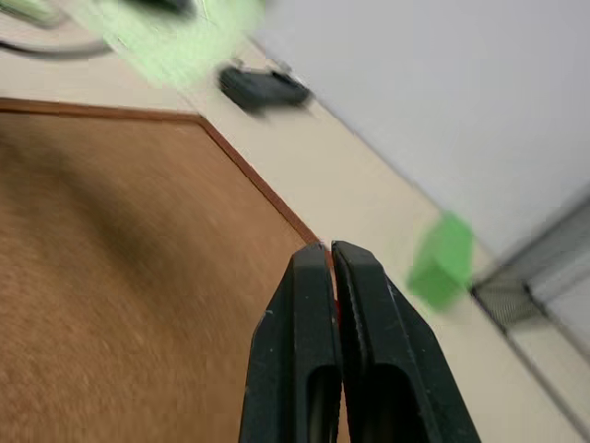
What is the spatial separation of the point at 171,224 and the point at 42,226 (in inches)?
3.30

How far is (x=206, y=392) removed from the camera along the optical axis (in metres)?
0.194

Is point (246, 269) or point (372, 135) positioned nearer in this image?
point (246, 269)

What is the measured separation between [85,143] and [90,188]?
0.194 feet

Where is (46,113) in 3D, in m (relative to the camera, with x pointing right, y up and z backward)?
(-0.202, 0.090, -0.297)

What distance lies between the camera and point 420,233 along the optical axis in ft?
1.777

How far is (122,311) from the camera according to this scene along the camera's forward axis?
20.4 cm

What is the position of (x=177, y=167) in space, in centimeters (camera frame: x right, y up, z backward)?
(-10.6, 5.1, -33.8)

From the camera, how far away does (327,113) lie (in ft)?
2.486

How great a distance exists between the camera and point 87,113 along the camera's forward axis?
326 millimetres

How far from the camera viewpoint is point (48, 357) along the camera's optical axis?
0.550ft

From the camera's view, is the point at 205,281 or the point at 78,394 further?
the point at 205,281

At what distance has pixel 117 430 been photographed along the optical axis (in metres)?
0.160

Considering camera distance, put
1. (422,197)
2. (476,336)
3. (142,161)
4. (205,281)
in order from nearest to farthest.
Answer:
(205,281)
(142,161)
(476,336)
(422,197)

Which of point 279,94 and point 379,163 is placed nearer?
point 279,94

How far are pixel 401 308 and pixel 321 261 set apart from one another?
0.020 meters

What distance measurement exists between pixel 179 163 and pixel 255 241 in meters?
0.109

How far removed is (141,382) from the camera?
180mm

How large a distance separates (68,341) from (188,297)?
0.072 meters

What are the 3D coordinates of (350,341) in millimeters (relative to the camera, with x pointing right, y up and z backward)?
(11, -22, -68)

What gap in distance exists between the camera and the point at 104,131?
0.322m

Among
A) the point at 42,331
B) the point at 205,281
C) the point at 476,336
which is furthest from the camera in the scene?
the point at 476,336

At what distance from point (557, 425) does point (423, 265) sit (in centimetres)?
20.4
